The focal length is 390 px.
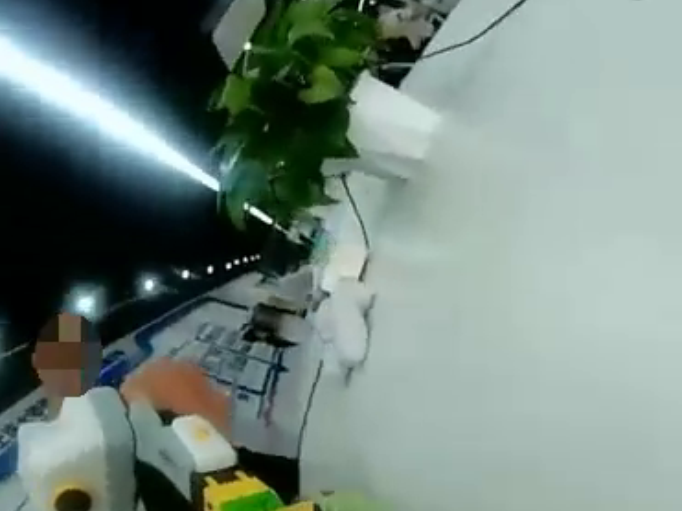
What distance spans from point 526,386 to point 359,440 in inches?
9.42

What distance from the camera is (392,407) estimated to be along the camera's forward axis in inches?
11.77

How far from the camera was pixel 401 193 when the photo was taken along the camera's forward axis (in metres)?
0.620

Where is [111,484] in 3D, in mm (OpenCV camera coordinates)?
(-131, 114, 159)

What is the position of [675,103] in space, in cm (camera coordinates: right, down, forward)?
(13.4, -7.5, 11.1)

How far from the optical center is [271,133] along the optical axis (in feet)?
1.586

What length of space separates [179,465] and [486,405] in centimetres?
15.3

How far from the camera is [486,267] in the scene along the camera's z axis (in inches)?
9.39

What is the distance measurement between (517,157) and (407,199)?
319 millimetres

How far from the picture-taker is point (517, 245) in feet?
0.686

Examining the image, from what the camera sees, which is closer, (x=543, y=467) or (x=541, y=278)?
(x=543, y=467)

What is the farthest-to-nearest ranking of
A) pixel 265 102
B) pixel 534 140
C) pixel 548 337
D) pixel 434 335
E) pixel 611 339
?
pixel 265 102
pixel 434 335
pixel 534 140
pixel 548 337
pixel 611 339

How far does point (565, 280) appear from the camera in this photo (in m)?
0.154

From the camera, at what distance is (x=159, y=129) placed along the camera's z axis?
3418 millimetres

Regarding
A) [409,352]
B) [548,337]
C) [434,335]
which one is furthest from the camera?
[409,352]

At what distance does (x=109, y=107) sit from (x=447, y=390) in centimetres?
334.4

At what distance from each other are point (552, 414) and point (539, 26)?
0.352 meters

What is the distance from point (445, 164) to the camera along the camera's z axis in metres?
0.431

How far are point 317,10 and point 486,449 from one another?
0.479 meters

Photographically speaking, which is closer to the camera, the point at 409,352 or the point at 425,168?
the point at 409,352

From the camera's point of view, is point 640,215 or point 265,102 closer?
point 640,215

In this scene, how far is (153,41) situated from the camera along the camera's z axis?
2691 mm

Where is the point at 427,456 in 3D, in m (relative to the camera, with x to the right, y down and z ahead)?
(0.051, 0.120, 0.208)
